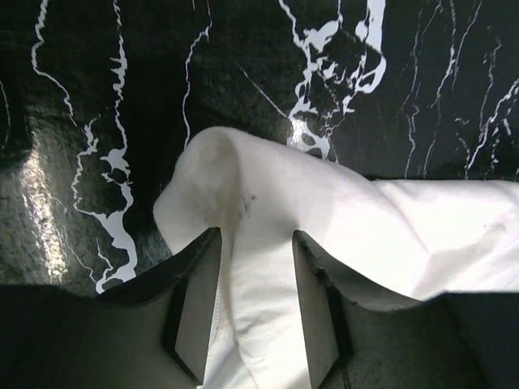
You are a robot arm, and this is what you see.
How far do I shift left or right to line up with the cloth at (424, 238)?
The side-to-side move that centers the gripper on the cloth at (424, 238) is 11.5 cm to the right.
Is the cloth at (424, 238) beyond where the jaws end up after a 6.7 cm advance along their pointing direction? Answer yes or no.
No
